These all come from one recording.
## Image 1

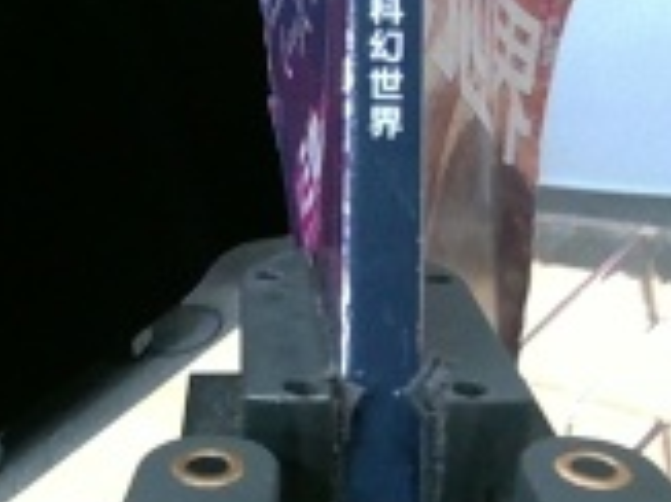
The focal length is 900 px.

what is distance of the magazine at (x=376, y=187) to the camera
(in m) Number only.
0.08
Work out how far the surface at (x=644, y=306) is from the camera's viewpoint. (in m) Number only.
0.41
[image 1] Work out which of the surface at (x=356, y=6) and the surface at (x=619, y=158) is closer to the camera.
surface at (x=356, y=6)
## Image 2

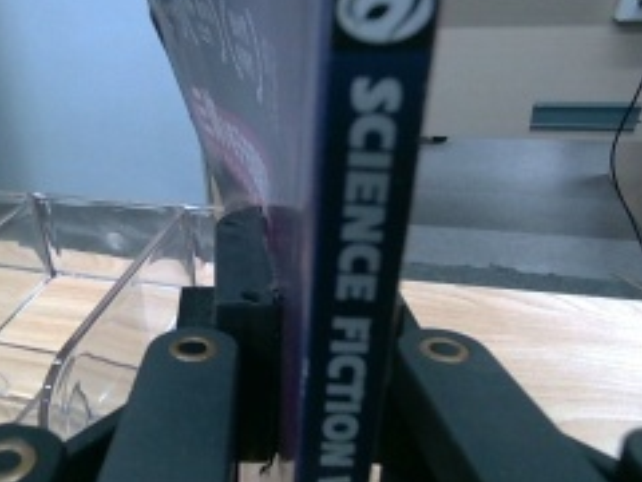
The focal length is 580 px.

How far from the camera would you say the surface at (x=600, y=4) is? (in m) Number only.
1.26
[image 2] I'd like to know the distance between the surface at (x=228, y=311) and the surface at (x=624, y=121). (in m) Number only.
1.49
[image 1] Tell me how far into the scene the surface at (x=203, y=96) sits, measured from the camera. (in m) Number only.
1.73
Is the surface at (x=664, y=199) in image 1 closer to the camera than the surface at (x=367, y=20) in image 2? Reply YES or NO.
NO.
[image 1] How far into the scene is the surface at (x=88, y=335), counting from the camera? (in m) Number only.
1.65
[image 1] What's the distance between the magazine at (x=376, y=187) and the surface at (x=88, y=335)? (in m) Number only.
1.64
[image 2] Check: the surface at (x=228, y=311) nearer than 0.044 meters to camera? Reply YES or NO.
NO.
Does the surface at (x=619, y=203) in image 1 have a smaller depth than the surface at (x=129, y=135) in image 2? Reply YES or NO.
NO.
